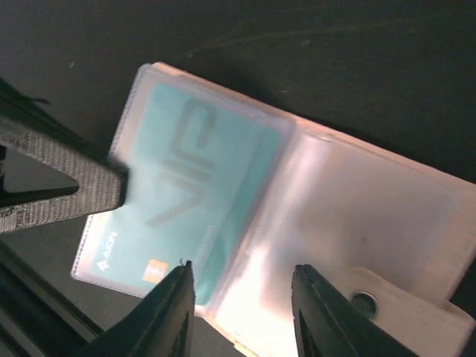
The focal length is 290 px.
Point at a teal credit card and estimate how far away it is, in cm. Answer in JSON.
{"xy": [192, 200], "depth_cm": 12.5}
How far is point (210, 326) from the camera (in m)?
0.142
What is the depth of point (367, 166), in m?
0.112
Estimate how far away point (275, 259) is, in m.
0.123
